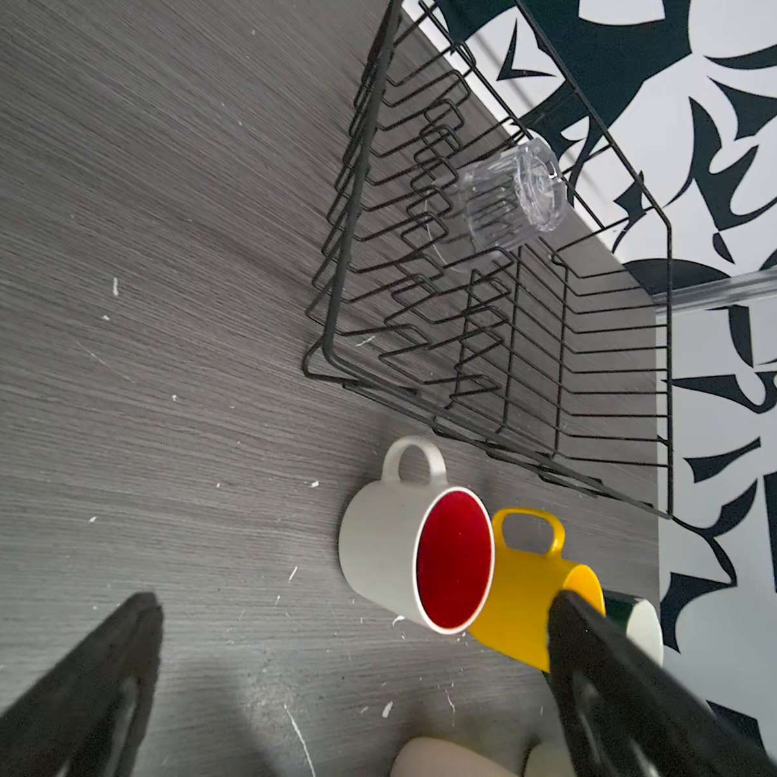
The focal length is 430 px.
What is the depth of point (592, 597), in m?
0.368
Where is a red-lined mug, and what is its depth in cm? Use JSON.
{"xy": [414, 529], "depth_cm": 26.5}
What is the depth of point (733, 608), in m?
0.677
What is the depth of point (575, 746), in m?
0.084
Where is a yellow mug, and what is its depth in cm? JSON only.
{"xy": [531, 575], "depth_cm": 35.3}
